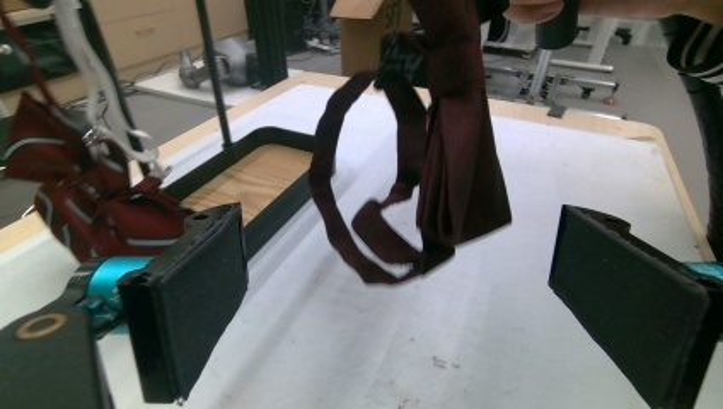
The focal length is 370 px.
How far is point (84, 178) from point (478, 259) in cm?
27.0

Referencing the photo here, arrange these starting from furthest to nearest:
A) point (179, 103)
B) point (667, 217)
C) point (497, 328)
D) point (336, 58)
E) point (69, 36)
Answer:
point (336, 58), point (179, 103), point (667, 217), point (497, 328), point (69, 36)

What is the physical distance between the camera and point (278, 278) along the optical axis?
0.889 ft

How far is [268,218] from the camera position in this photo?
0.295 m

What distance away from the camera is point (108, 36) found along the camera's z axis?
2.274 m

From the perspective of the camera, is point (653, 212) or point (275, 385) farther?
point (653, 212)

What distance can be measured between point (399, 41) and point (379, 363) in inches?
6.87

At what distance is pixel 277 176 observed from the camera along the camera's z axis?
0.365 metres

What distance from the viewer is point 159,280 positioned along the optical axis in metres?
0.060

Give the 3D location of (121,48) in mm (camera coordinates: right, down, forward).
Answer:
(-1549, -1009, 2372)

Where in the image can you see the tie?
[457, 171]

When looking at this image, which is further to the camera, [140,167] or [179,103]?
[179,103]

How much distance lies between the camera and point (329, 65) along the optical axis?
2.770 meters

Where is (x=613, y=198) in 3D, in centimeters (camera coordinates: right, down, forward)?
(24.1, -0.6, 35.2)

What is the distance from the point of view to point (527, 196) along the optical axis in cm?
35.2

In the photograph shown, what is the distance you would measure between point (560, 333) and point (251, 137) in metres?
0.332

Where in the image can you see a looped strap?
(324, 186)

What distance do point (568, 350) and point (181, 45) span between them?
10.449 feet

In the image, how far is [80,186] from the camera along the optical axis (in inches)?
8.74
